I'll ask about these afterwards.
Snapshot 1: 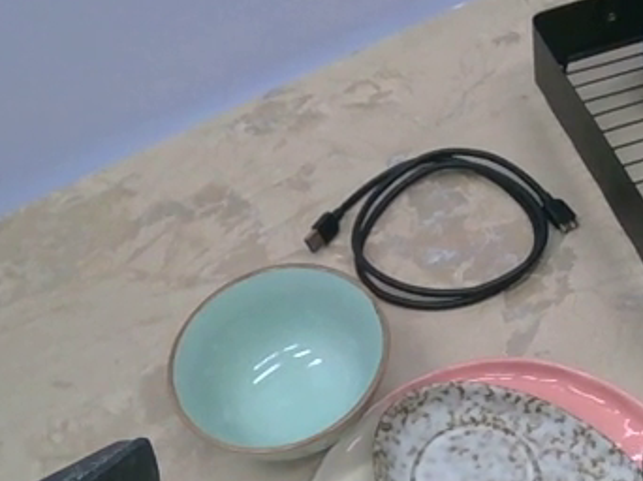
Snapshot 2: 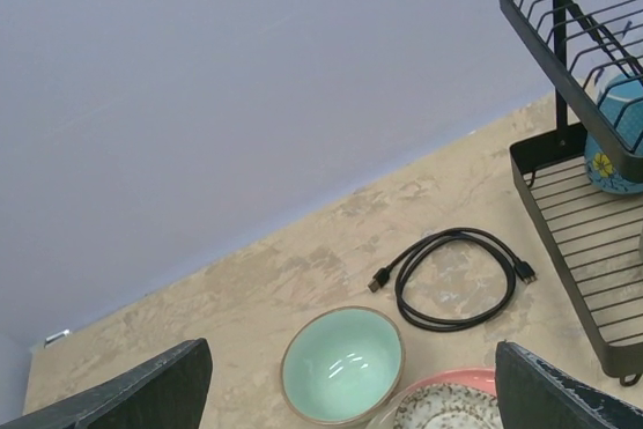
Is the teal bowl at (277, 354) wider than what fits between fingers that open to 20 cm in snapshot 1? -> no
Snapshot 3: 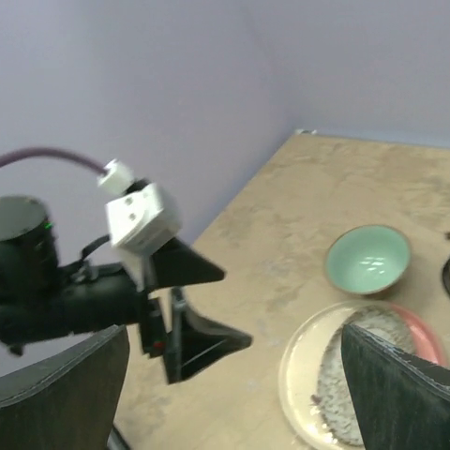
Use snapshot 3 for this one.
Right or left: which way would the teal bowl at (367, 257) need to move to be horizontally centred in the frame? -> left
